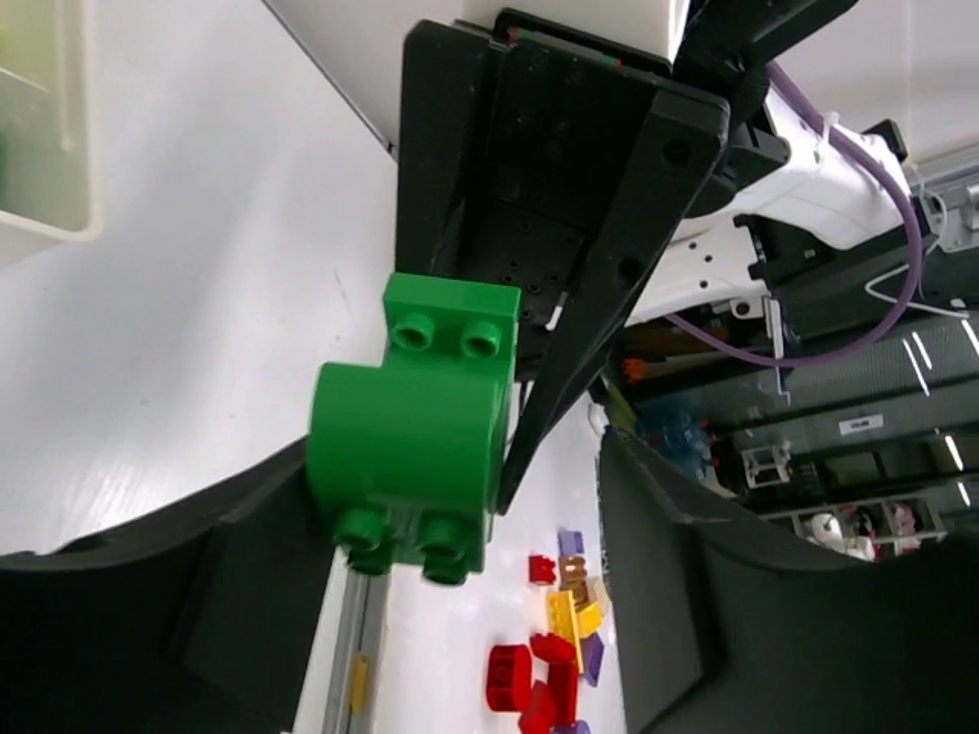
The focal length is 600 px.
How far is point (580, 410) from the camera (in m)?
1.045
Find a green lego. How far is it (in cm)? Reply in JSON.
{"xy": [406, 444], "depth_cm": 10.2}
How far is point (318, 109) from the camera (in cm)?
60.1
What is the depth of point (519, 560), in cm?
71.3
